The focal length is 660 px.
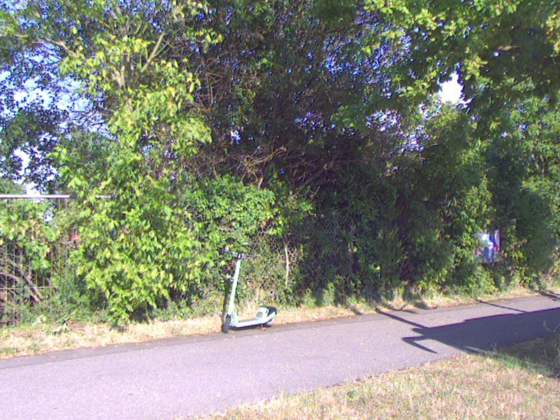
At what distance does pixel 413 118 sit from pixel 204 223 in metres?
6.79

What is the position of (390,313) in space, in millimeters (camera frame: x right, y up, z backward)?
(2065, -1885, -12678)

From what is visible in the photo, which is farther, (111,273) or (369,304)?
(369,304)

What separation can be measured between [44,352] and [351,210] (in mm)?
7856

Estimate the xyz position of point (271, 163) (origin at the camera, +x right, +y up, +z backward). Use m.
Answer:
(-0.17, 0.78, -11.73)

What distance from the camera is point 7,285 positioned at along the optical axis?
31.5 ft

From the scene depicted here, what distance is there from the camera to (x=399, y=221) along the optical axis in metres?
14.9

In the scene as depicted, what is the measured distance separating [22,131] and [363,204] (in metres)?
7.19

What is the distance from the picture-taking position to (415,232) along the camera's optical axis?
1528cm

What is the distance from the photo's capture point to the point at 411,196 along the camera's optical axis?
1548 cm

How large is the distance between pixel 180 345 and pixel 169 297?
4.16 ft

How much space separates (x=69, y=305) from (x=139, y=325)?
1.02m

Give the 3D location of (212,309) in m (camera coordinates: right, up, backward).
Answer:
(-1.07, -1.51, -10.25)

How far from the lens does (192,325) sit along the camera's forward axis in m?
9.39

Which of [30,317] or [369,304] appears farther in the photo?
[369,304]

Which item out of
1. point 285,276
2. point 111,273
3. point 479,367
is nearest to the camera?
point 479,367

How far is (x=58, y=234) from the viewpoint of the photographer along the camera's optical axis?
8.76 meters

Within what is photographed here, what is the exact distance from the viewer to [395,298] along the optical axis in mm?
14412

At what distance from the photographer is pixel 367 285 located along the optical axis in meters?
14.0

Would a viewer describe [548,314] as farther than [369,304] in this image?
Yes

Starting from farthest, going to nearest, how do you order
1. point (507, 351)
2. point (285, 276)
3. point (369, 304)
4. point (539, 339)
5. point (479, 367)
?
point (369, 304) > point (285, 276) > point (539, 339) > point (507, 351) > point (479, 367)

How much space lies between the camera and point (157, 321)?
9.27 m

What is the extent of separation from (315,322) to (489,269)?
29.0ft
